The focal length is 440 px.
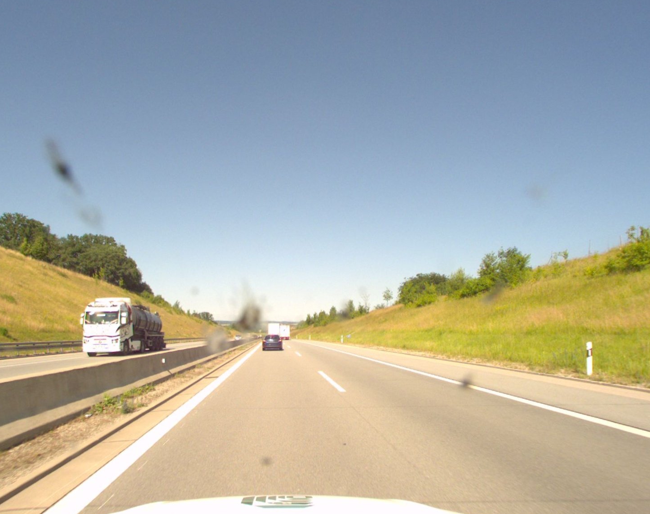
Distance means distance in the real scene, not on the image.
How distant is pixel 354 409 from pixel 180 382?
22.2 ft

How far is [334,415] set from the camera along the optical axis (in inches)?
301

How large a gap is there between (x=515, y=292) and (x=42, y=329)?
133 ft

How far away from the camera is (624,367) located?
563 inches

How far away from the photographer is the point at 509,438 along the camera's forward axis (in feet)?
20.1

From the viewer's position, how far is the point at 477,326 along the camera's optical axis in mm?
31454

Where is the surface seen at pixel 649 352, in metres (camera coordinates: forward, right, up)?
(14.81, 10.08, -3.09)

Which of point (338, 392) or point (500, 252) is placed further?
point (500, 252)

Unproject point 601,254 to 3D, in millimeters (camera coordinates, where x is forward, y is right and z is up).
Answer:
(36483, 20583, -146)

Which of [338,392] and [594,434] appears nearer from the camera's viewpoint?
[594,434]

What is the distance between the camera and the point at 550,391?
36.7 feet

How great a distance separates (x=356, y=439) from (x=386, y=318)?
61271 millimetres

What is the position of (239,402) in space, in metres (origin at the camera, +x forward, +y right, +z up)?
(9.18, -1.93, -3.17)

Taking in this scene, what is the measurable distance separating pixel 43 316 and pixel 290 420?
43.1 m

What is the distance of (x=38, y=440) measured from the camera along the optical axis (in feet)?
17.6

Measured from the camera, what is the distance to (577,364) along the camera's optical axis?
53.6 ft

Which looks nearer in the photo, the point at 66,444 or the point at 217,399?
the point at 66,444

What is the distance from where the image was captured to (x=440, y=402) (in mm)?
9320

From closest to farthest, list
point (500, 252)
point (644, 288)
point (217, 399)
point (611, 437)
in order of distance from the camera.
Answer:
point (611, 437)
point (217, 399)
point (644, 288)
point (500, 252)

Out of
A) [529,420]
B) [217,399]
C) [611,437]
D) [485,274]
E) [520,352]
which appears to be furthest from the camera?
[485,274]

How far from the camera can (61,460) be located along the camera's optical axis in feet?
15.3

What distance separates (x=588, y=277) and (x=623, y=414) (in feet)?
87.2

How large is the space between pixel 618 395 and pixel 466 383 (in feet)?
11.4
